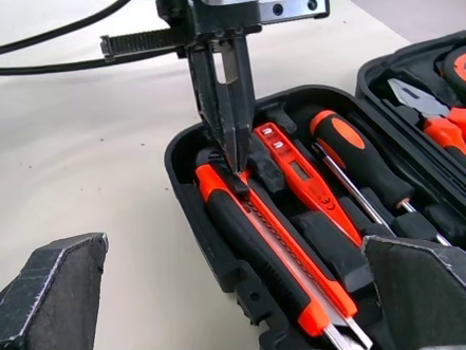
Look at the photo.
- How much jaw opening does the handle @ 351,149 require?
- Approximately 22 millimetres
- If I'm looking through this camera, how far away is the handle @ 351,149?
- Approximately 260 millimetres
